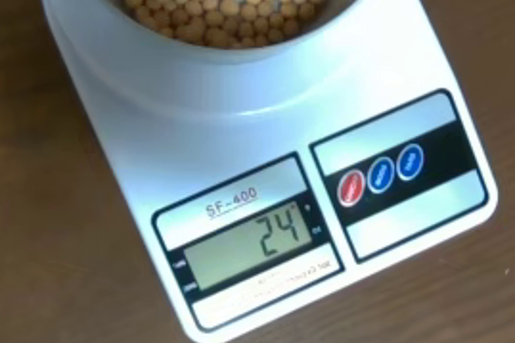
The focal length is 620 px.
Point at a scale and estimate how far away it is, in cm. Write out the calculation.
Location: (251, 142)
Edges: (94, 130), (430, 24)
Size in the image = sqrt((430 - 94)^2 + (130 - 24)^2) = 352 px
True size: about 15.2 cm
Depth = focal length * true size / size in the image = 620 * 15.2 / 352 = 26.8 cm
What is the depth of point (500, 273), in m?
0.29
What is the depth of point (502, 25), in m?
0.30
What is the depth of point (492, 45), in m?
0.30
